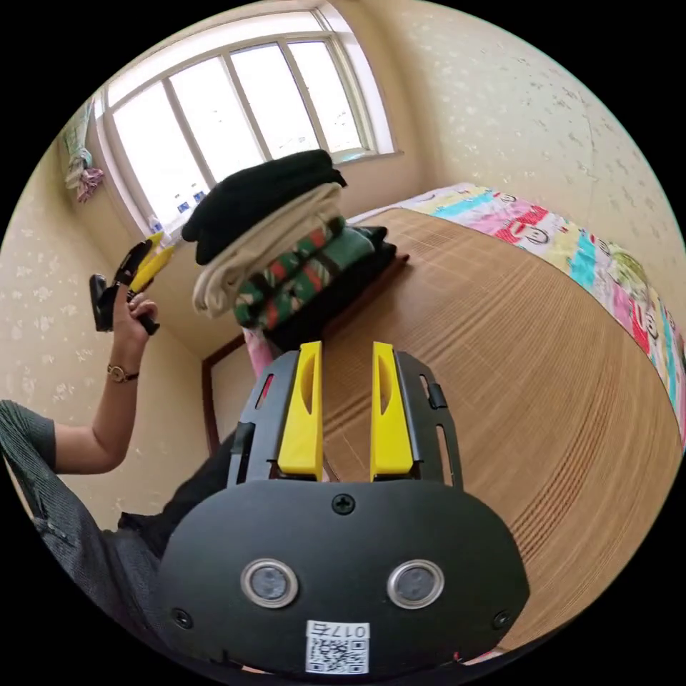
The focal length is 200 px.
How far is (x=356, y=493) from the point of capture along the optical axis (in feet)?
0.152

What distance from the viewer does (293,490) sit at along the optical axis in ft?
0.154
